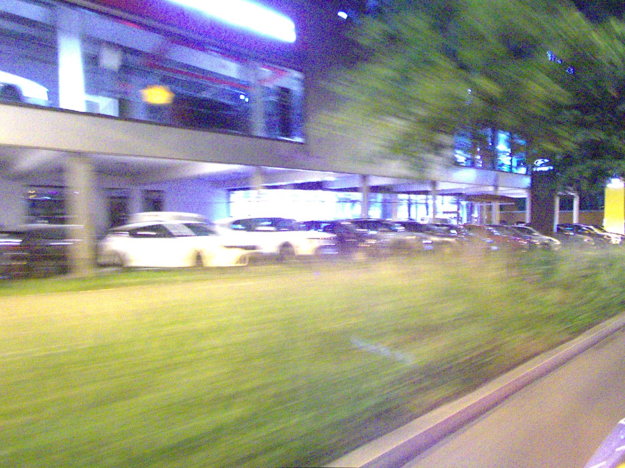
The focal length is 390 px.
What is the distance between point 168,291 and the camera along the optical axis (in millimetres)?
7002

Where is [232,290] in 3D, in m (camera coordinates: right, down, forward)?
(-1.50, 1.02, 7.31)

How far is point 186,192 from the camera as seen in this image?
26556mm

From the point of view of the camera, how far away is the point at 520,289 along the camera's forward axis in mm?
5487

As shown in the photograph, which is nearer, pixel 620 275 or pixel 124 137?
pixel 620 275

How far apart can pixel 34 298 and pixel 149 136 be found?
7144mm

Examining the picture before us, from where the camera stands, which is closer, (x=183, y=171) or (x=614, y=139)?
(x=614, y=139)

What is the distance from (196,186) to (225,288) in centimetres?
2099

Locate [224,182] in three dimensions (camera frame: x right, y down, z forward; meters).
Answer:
(-6.13, -3.47, 27.28)

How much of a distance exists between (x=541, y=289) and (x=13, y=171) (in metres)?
20.5

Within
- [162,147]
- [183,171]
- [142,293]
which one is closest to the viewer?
[142,293]

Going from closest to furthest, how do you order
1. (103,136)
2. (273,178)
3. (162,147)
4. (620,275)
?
(620,275) → (103,136) → (162,147) → (273,178)

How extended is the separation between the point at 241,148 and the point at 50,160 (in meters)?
6.34

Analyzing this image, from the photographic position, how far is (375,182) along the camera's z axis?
2527 cm

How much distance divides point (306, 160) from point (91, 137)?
776 centimetres

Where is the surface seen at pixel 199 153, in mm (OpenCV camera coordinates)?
(-3805, -2609, 13067)

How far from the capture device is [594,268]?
7349mm

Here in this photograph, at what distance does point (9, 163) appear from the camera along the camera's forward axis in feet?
57.9

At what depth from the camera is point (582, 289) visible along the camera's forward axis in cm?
669

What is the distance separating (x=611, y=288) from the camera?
6301 mm

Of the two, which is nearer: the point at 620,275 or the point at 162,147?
the point at 620,275

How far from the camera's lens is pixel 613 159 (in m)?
12.4

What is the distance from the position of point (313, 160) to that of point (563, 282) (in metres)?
10.9
